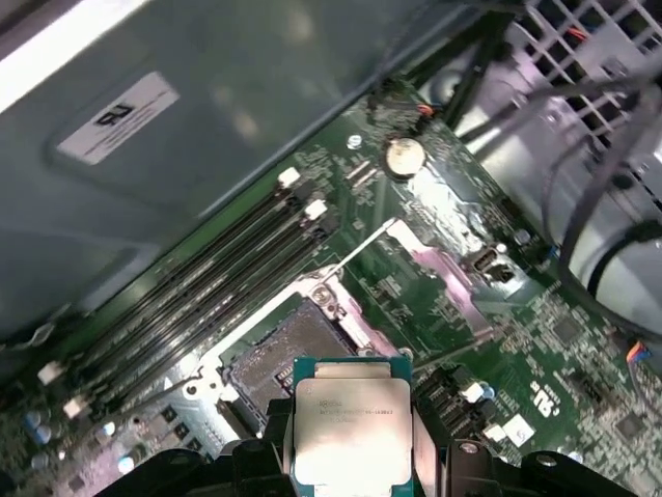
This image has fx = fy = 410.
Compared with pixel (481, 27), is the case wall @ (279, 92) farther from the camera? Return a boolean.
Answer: false
